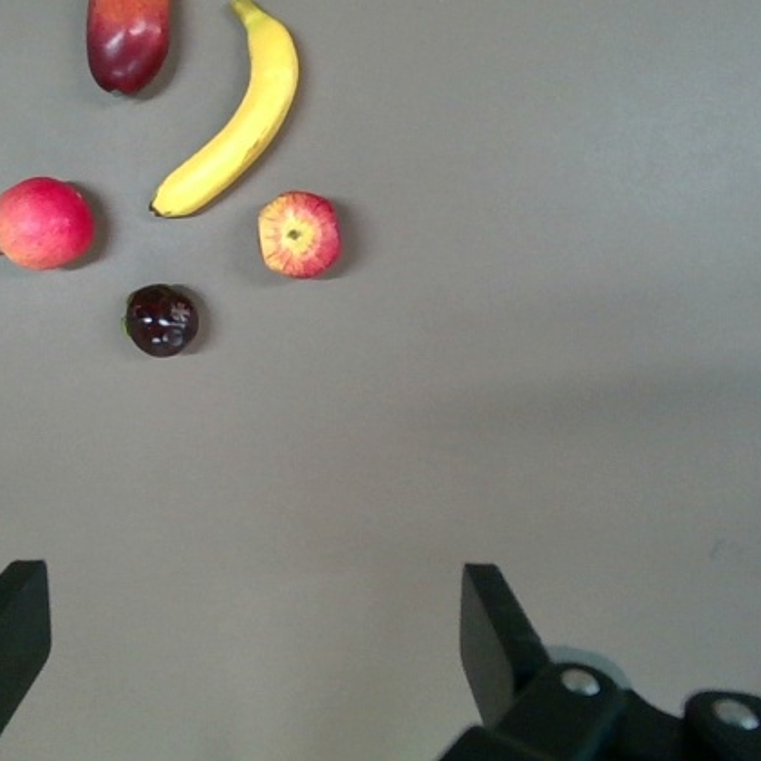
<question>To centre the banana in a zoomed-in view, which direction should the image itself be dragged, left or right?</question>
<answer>right</answer>
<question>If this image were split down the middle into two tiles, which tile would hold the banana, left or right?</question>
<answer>left</answer>
